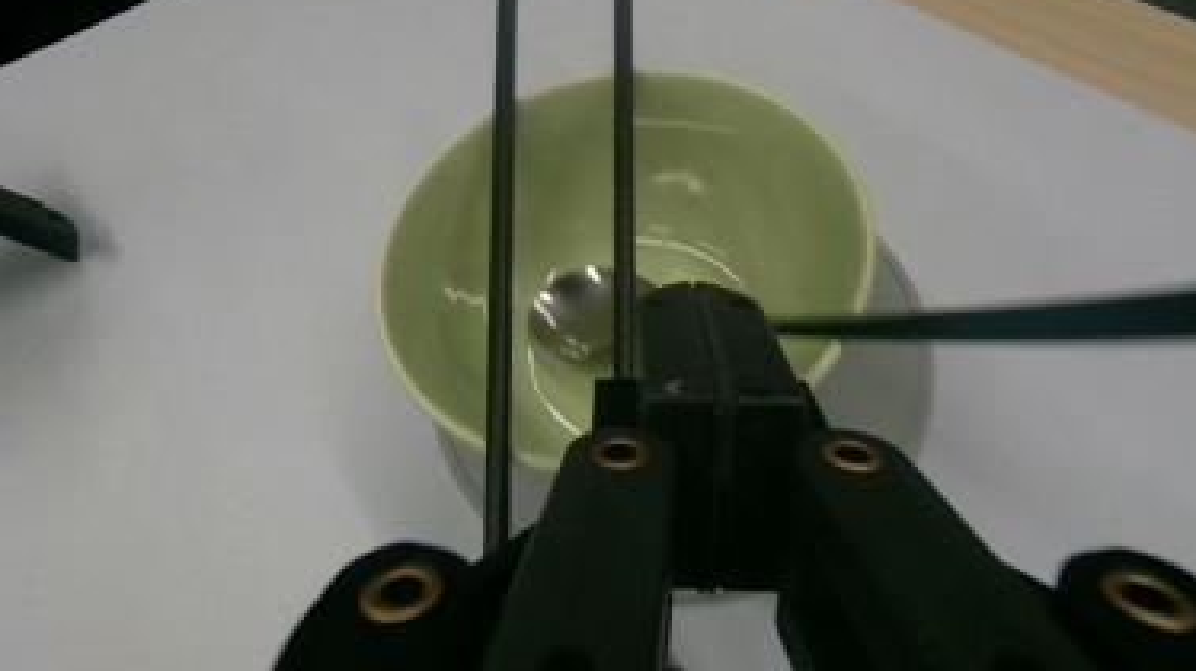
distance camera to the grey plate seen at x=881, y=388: 21.0 cm
